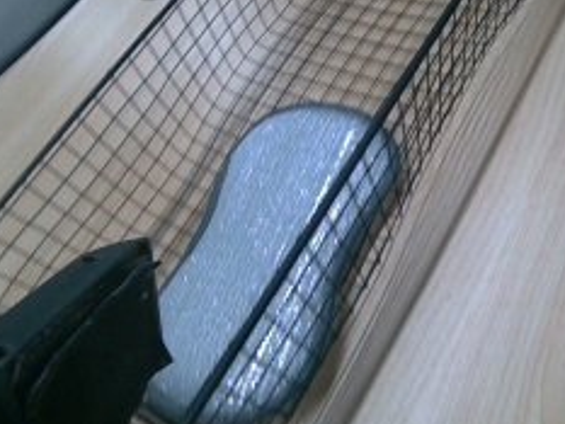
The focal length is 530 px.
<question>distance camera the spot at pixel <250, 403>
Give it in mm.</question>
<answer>217</answer>
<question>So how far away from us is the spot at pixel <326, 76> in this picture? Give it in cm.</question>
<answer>32.2</answer>
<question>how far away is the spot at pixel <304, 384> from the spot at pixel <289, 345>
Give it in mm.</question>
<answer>17</answer>
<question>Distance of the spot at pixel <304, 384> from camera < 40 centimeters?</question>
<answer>yes</answer>
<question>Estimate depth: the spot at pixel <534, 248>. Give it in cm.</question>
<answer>22.4</answer>
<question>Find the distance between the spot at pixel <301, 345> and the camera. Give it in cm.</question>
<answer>22.4</answer>
